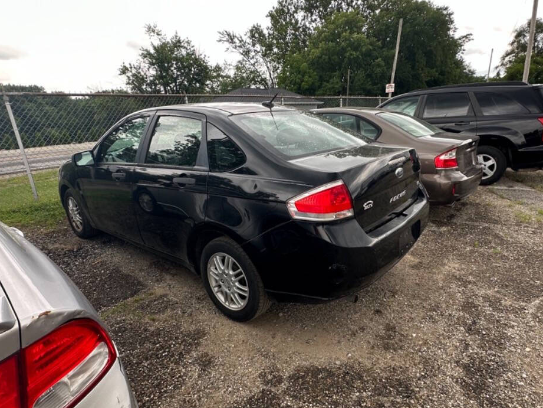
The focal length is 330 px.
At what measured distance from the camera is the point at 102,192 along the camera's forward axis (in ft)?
11.9

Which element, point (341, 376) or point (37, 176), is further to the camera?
point (37, 176)

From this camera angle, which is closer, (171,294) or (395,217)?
(395,217)

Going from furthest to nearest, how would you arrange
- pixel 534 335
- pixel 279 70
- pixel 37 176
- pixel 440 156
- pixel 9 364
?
1. pixel 279 70
2. pixel 37 176
3. pixel 440 156
4. pixel 534 335
5. pixel 9 364

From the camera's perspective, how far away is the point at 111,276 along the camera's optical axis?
139 inches

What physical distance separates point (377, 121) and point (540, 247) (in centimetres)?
249

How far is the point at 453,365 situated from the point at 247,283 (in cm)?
149

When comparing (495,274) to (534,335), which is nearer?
(534,335)

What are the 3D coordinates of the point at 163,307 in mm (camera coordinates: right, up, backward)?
(-940, -904, -2951)

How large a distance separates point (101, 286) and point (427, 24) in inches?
1725

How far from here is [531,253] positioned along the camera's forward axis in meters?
3.47

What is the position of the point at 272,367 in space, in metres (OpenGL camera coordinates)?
(0.01, -1.09, -2.20)

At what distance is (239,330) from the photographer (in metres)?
2.58

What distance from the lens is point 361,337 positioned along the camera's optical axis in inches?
95.0

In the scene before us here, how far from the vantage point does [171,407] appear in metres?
1.96

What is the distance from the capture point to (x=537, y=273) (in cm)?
308

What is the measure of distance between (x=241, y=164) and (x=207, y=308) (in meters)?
1.32

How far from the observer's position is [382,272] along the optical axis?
232 cm

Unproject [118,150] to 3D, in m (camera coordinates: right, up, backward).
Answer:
(-1.53, 0.54, -3.49)

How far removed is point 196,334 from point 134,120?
2188 mm

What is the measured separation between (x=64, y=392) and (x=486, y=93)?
7.01 m

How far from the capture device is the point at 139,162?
3167 mm

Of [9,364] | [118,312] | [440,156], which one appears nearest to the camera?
[9,364]
